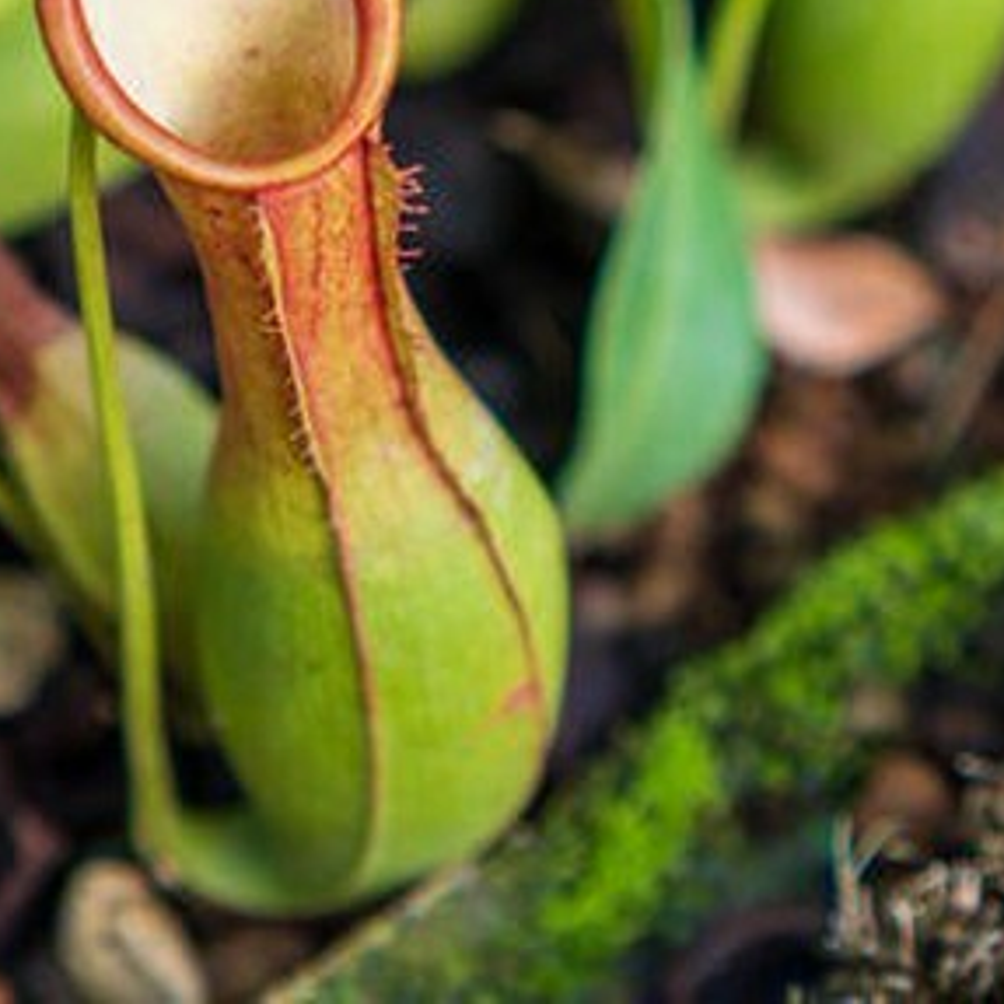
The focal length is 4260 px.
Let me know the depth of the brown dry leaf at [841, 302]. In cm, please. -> about 42.2 centimeters
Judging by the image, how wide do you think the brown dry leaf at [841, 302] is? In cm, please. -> about 1.4 centimeters
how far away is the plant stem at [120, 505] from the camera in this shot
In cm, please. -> about 33.5 centimeters
